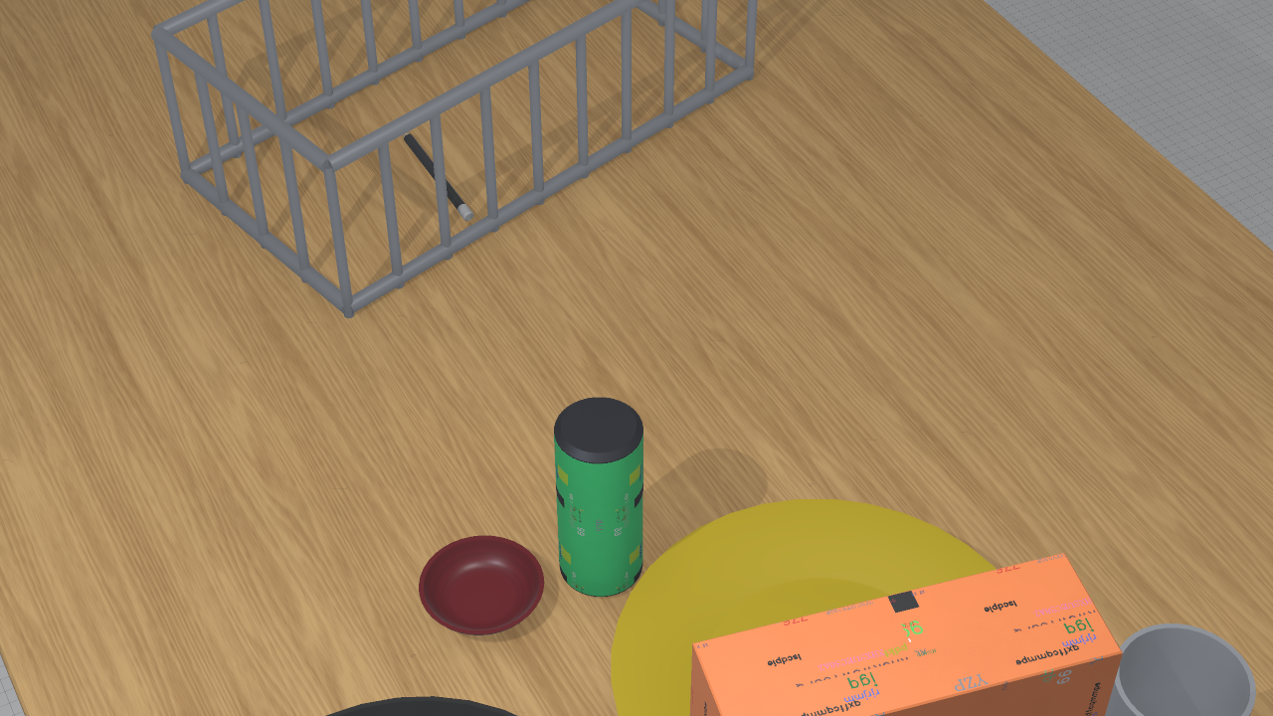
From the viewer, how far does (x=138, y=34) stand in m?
1.677

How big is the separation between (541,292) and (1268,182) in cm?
152.3

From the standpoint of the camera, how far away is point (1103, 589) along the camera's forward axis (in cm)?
126.4

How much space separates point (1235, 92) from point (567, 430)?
1.889 m

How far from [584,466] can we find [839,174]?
0.472m

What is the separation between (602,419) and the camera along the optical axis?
1.183 m

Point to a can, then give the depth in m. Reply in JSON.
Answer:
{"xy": [600, 495], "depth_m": 1.185}

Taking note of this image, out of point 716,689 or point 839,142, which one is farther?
point 839,142

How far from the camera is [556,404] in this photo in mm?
1376

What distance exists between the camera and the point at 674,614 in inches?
48.65

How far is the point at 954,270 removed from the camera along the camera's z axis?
1.472 meters

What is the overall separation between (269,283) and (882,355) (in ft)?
1.469

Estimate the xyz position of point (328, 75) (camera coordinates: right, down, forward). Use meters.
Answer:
(-0.244, -0.224, 1.584)

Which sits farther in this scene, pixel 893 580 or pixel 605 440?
pixel 893 580

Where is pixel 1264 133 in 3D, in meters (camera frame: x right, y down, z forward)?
(0.858, -0.306, 2.734)

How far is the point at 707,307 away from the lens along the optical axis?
1444 millimetres

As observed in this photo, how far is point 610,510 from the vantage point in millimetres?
1196

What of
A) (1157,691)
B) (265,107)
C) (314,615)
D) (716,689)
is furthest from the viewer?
(265,107)
